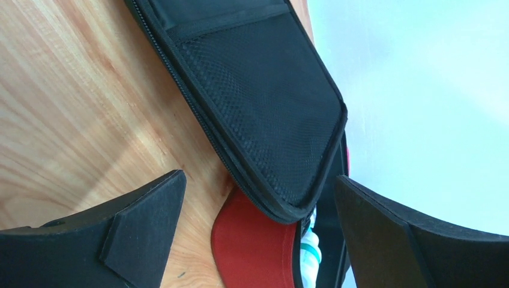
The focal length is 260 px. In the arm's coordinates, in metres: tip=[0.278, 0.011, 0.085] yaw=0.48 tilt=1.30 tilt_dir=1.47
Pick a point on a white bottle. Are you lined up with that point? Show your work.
White bottle: pixel (310, 250)
Going straight down, the gripper lands at: (156, 173)
Error right in the picture ≈ 0.226 m
Error up in the picture ≈ -0.112 m
Picture right, in the arm's axes = (cos(yaw), sin(yaw)) = (cos(0.48), sin(0.48)) = (0.887, 0.462)
Picture up, in the arm's axes = (-sin(yaw), cos(yaw)) = (-0.462, 0.887)
Move = error right × picture right + error up × picture up = 0.226 × (0.887, 0.462) + (-0.112) × (-0.462, 0.887) = (0.252, 0.005) m
New position = tip + move = (0.278, 0.011) + (0.252, 0.005) = (0.530, 0.016) m
Distance to move = √(0.252² + 0.005²) = 0.252 m
Lined up (within 0.02 m)? 0.252 ≥ 0.02, so no
